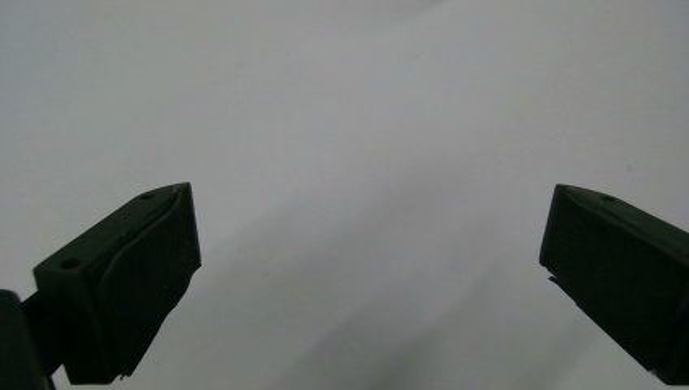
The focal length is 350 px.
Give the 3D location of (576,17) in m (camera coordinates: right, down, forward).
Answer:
(0.149, -0.115, 0.225)

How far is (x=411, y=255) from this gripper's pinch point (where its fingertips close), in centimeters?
4.8

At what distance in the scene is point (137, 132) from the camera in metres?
0.197

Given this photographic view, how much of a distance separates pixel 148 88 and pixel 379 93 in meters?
0.141

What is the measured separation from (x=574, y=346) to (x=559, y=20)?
0.659ft

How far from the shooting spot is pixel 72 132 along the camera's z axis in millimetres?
201

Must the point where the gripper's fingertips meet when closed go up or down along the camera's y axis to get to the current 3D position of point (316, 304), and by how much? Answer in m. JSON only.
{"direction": "down", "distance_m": 0.042}

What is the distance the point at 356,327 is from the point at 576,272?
8.0cm

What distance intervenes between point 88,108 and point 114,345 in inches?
8.00

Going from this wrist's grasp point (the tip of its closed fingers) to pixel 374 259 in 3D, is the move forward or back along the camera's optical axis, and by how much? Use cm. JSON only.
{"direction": "forward", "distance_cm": 3.8}

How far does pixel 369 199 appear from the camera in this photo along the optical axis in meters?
0.165

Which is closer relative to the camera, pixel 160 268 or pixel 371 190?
pixel 160 268

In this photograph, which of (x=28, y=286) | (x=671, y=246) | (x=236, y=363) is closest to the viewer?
(x=671, y=246)

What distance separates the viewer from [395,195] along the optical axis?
0.165m

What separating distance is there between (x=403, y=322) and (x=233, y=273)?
7.3 centimetres

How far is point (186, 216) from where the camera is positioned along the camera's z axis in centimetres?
8.7

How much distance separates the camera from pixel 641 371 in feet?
0.401

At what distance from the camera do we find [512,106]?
0.620 ft

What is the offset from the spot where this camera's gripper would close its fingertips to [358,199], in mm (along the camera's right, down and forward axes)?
(-4, 0, 54)

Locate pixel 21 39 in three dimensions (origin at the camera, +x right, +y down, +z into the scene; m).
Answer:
(-0.232, -0.112, 0.253)

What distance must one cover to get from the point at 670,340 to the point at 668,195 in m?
0.131

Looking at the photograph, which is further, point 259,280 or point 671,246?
point 259,280

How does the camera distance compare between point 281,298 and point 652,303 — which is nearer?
point 652,303

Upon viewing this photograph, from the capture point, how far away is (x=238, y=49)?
0.755ft

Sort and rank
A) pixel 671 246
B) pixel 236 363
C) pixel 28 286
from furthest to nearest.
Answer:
pixel 28 286
pixel 236 363
pixel 671 246

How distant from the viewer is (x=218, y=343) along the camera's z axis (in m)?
0.136

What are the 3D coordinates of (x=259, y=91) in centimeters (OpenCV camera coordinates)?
(-5.0, -6.1, 20.7)
